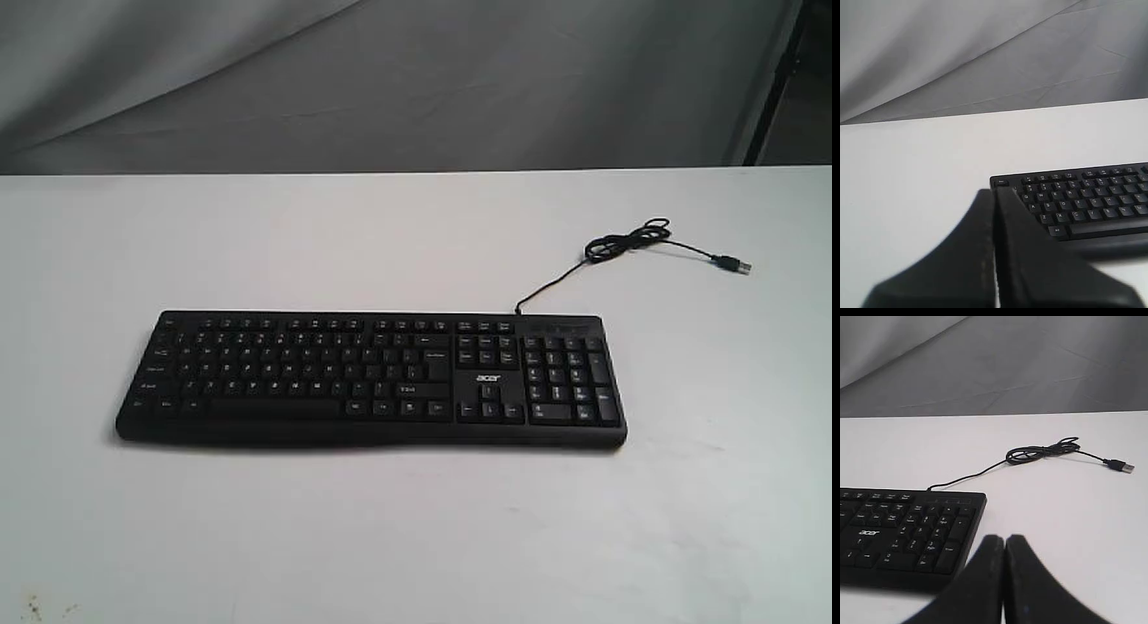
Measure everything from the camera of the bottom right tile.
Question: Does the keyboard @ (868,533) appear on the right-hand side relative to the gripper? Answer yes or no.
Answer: no

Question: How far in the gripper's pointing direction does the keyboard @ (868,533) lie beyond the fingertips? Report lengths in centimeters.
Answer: roughly 25.4 centimeters

